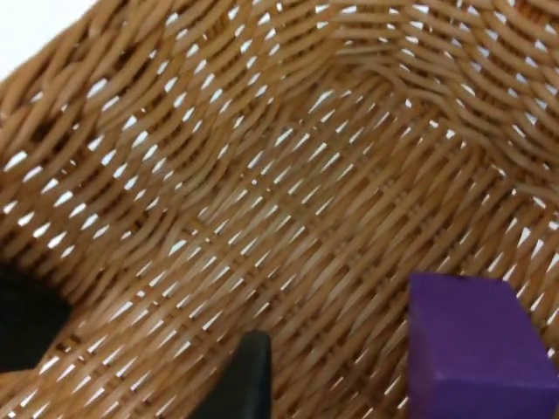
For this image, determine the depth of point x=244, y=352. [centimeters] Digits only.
10.3
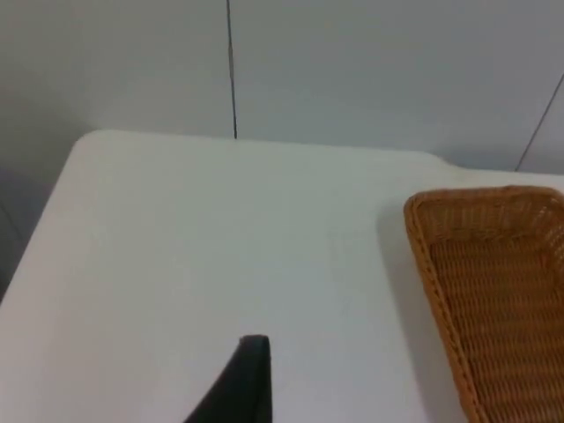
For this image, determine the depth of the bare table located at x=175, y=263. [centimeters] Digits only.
60.1
